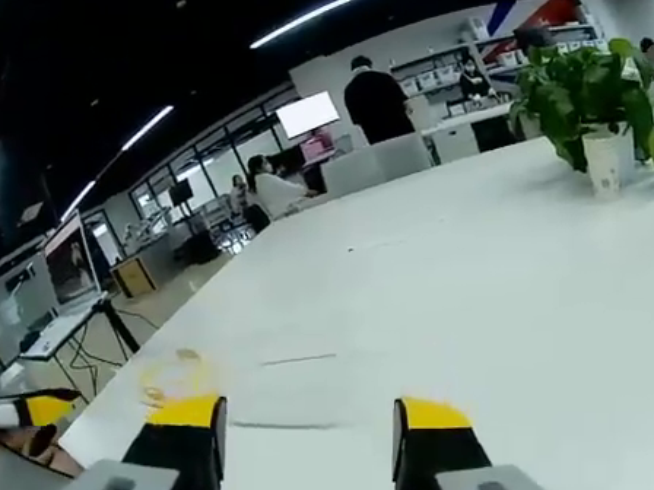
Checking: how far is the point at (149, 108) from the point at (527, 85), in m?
about 4.60 m

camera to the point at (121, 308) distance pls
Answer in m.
about 3.92 m

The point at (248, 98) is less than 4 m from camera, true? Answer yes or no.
no

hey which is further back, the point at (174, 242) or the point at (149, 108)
the point at (174, 242)

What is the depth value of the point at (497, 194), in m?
about 0.62 m

